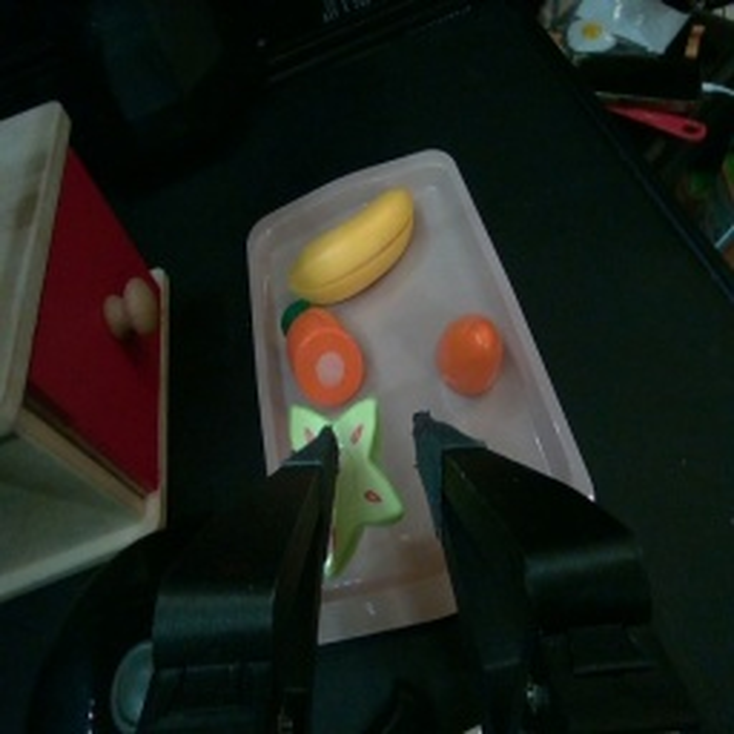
In this image, the depth of the yellow banana seen at (351, 250) is roughly 0.261 m.
Comparing point (488, 225) with the flat squarish plate seen at (511, 319), the object at greater depth is point (488, 225).
Measured from the camera, point (646, 187) is 0.273 m away.
Point (316, 147) appears at a camera distance of 0.345 m.
Between point (523, 176) and point (543, 425), the one that lies farther from the camera is point (523, 176).
Looking through the camera, point (440, 695) is about 0.188 m away.
